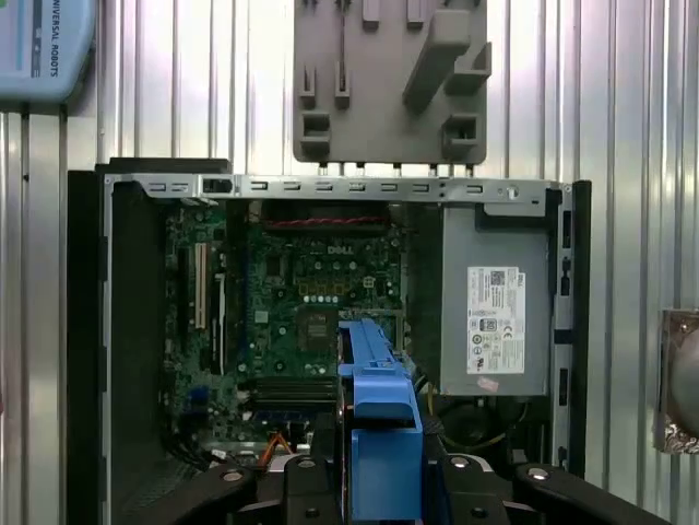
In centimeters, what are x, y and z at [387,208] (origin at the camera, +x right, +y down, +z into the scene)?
(2.9, -4.3, 31.7)

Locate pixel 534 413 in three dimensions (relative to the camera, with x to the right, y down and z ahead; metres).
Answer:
(0.145, 0.113, 0.332)

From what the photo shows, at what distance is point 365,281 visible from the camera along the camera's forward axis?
0.44 metres

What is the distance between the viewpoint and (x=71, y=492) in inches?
11.42

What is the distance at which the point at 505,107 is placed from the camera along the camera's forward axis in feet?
1.56

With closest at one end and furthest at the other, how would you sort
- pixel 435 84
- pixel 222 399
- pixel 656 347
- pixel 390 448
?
1. pixel 390 448
2. pixel 435 84
3. pixel 222 399
4. pixel 656 347

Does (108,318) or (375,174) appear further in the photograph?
(375,174)

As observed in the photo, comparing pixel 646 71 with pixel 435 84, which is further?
pixel 646 71

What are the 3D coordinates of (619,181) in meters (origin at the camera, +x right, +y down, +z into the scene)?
(0.305, -0.096, 0.479)

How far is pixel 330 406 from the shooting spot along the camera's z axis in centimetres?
44.1

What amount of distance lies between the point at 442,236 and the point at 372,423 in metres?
0.21

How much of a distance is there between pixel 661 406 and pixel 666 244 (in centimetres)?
18.2

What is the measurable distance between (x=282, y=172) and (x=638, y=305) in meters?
0.42

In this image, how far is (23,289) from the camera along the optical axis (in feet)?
1.51

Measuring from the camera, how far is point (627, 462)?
0.48 m

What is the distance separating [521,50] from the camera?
476mm

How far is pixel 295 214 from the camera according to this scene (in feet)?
1.01

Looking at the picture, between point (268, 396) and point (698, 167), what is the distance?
53.5cm

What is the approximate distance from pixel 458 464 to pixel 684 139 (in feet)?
1.78

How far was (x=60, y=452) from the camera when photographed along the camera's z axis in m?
0.46

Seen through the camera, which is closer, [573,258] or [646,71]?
[573,258]

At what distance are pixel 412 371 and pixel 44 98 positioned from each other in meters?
0.47

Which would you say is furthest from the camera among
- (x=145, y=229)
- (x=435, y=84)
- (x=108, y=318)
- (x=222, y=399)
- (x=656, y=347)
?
(x=656, y=347)
